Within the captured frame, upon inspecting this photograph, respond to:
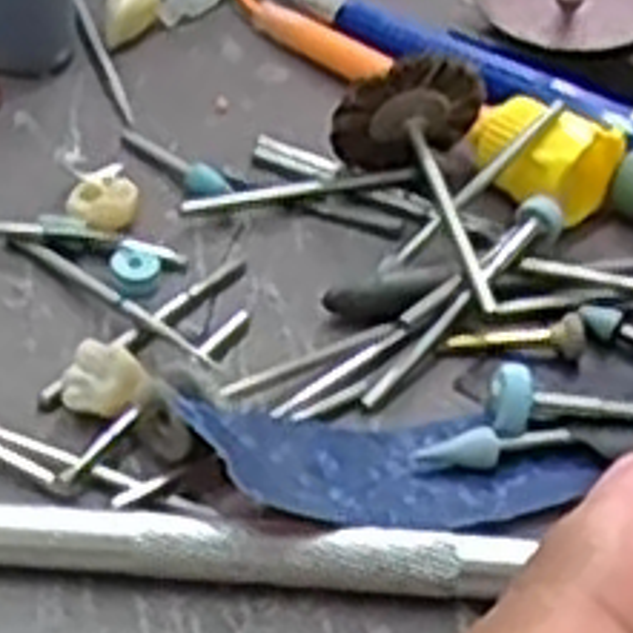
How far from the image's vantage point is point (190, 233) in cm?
24.7

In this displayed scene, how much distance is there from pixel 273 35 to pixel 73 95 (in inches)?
1.55

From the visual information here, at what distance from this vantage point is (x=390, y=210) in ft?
0.839

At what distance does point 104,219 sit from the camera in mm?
242

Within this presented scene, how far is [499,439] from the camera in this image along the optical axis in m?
0.218

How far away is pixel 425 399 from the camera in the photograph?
228 mm

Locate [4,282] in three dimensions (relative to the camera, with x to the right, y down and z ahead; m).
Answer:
(-0.046, -0.005, 0.234)

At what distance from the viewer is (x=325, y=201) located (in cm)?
25.4

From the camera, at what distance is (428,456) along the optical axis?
0.216m

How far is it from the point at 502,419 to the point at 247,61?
0.308 feet

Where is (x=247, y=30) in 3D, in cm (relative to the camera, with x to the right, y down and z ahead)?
(-1.2, -5.0, 28.8)

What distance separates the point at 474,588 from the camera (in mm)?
199

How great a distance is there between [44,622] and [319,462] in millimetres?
41

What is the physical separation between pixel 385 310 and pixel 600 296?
0.032 metres

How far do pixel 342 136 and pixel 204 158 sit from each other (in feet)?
0.073

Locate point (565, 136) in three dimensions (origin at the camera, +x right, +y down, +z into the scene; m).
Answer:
(0.038, -0.027, 0.251)

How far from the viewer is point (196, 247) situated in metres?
0.244

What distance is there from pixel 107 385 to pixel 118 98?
7.2 cm
